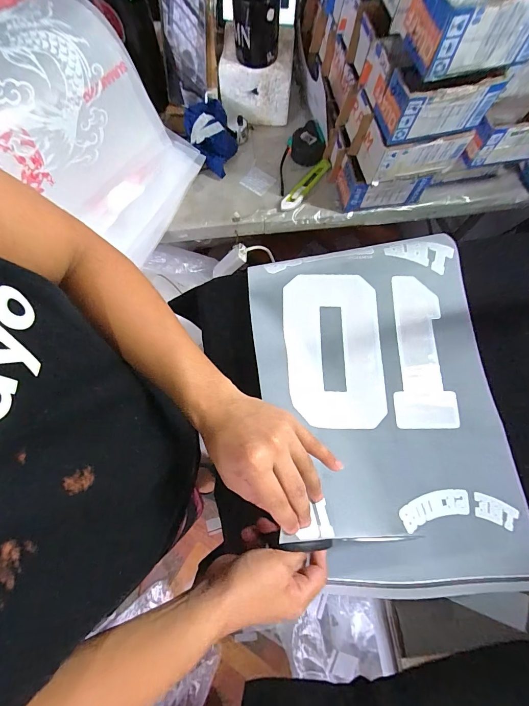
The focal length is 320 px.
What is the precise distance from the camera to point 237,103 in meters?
0.68

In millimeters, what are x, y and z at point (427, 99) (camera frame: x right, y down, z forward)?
(223, -347, 440)

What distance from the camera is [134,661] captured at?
0.25m

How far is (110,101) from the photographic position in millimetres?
540

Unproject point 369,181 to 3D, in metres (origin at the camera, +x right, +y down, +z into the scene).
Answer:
(0.189, -0.307, 0.577)

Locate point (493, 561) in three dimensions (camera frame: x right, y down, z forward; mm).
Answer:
(261, 238, 367)

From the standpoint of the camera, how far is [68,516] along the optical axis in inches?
8.37

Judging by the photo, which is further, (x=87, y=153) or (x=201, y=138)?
(x=201, y=138)

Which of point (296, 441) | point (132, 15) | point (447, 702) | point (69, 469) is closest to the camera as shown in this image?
point (69, 469)

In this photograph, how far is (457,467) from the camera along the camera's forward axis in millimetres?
397

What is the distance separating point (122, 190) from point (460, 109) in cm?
58.6

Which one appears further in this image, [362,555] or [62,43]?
[62,43]

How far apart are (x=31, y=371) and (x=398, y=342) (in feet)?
1.36

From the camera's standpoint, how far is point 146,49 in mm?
644

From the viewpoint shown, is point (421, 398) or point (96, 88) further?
point (96, 88)

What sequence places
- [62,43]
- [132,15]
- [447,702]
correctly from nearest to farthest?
1. [447,702]
2. [62,43]
3. [132,15]

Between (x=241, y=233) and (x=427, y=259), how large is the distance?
0.37 m

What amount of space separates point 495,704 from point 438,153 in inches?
28.90

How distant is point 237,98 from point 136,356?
0.65 meters

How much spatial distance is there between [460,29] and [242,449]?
1.726 ft

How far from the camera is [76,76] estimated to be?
493mm

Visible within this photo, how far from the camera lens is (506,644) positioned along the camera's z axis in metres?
0.41

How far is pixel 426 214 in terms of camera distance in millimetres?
698
